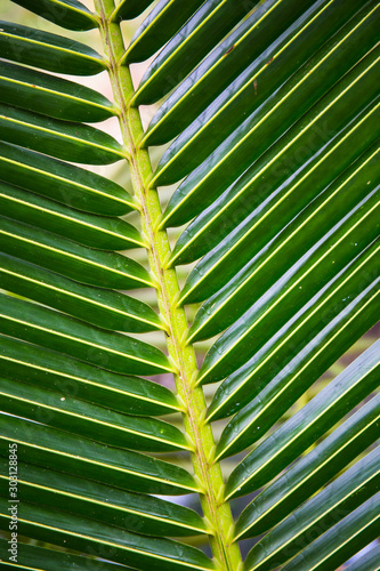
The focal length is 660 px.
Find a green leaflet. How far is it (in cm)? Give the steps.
Location: (275, 121)
Edges: (163, 215), (378, 48)
Size in the image = √((378 − 163)² + (215 − 48)²) = 272 px
Actual size ≈ 26.4 cm
Depth = focal length × actual size ÷ size in the image = 660 × 26.4 ÷ 272 = 64.1 cm
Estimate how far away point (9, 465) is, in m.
0.655
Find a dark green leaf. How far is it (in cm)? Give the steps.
Location: (281, 183)
Edges: (171, 258), (379, 117)
Size in the image = √((379 − 171)² + (258 − 117)²) = 251 px
Actual size ≈ 24.6 cm
Depth = focal length × actual size ÷ size in the image = 660 × 24.6 ÷ 251 = 64.7 cm
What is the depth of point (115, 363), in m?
0.672
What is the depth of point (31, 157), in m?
0.660
